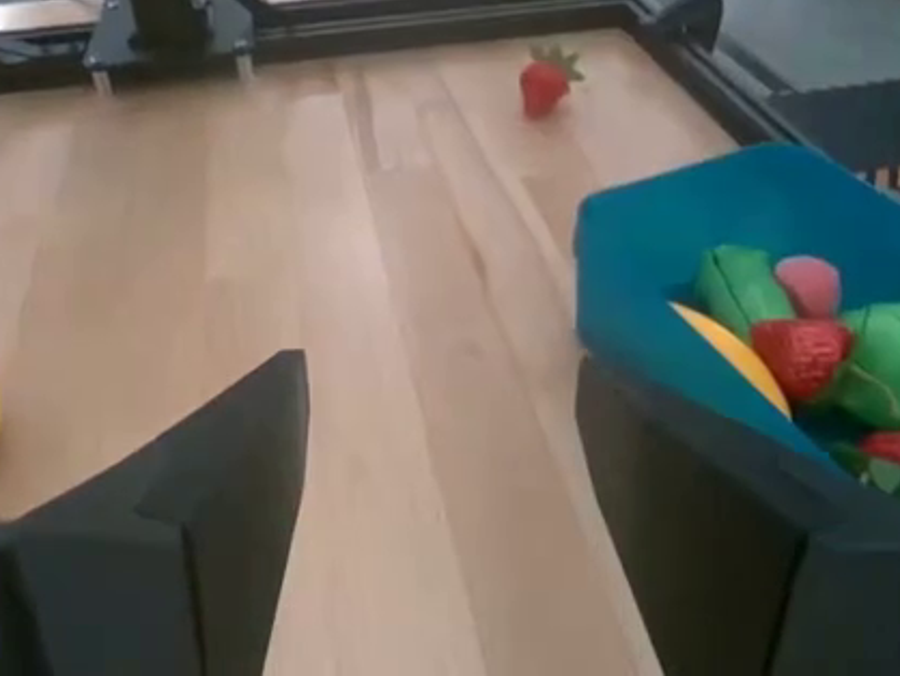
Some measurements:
To avoid the strawberry at pixel x=799, y=343, the gripper should sidestep left.
As seen in the photo, from the gripper the blue tupperware is off to the right.
In this shot, the vertical image direction of the strawberry at pixel x=799, y=343 with respect to the blue tupperware is down.
